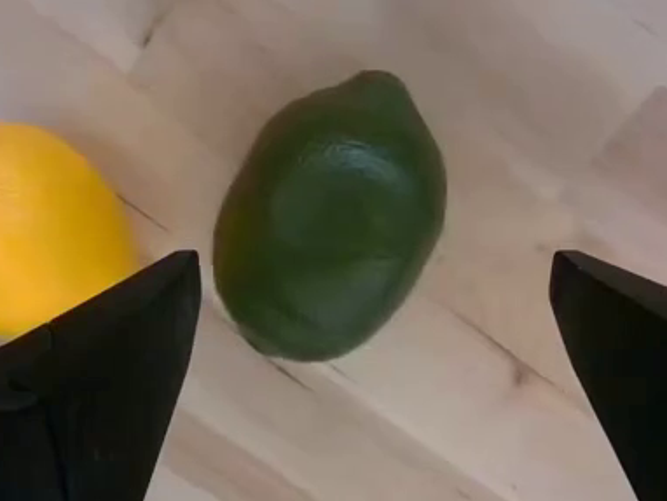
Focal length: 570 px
(1) If this image were projected onto a thin screen and watched from in front of the screen, would the yellow lemon appear to the right or left of the pebbled dark green lime?
Solution: left
(2) With a barrier placed midway between the yellow lemon and the pebbled dark green lime, which side of it in the image, left or right, would the arm reach to grab the pebbled dark green lime?
Solution: right
